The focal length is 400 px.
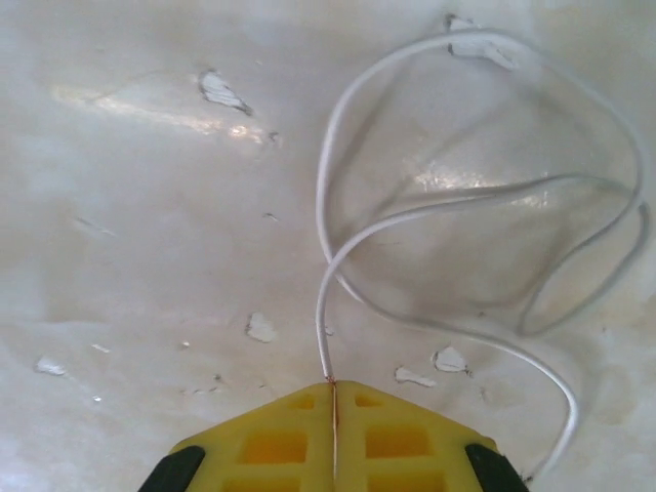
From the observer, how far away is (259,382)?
0.101 m

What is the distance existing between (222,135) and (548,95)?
0.069 meters

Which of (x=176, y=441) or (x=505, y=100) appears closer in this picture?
(x=505, y=100)

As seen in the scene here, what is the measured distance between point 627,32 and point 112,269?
122mm

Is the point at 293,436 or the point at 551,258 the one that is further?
the point at 551,258

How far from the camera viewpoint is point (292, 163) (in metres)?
0.087

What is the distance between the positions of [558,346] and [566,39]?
69mm

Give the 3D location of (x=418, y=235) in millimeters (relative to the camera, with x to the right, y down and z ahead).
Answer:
(20, -3, 91)

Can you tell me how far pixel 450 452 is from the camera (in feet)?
0.202

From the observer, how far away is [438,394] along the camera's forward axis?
10.2 centimetres

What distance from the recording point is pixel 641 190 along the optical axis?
0.088m

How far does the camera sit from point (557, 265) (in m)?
0.093

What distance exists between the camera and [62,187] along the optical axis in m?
0.089

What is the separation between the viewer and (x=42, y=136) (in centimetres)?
8.6

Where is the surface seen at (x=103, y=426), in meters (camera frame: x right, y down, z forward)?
(-0.059, 0.046, 0.105)

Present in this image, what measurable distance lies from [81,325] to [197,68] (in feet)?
0.219

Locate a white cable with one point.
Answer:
(318, 306)
